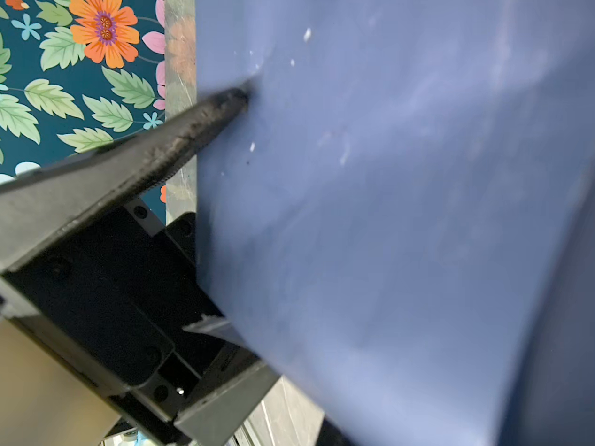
From the look of it, the surface at column 109, row 315 is 118 millimetres from the camera.
From the look of it, the surface at column 397, row 18 is 47 millimetres from the camera.
From the look of it, the surface at column 65, row 211 is 96 millimetres from the camera.
From the look of it, the surface at column 260, row 114 is 80 millimetres from the camera.
From the look of it, the surface at column 125, row 315 is 121 millimetres from the camera.
From the look of it, the surface at column 141, row 362 is 119 millimetres from the camera.
